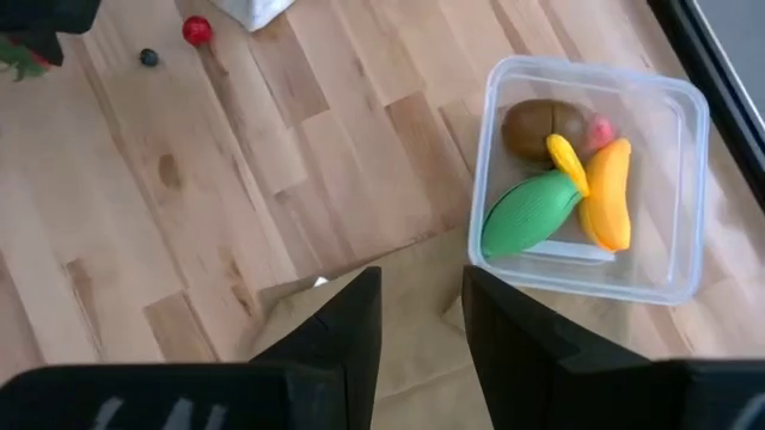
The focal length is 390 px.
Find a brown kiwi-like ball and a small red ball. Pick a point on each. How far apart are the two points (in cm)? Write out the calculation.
Brown kiwi-like ball: pixel (540, 117), depth ≈ 30.6 cm
Small red ball: pixel (197, 29), depth ≈ 33.9 cm
Difference across the image ≈ 30.1 cm
Depth difference = 33.9 − 30.6 = 3.3 cm
Total distance = √(difference across the image² + depth difference²) = √(30.1² + 3.3²) = 30.3 cm
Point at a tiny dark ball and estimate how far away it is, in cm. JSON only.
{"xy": [150, 59], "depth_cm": 34.6}
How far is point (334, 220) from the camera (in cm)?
34.7
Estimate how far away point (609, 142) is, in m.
0.33
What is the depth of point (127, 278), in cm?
33.5
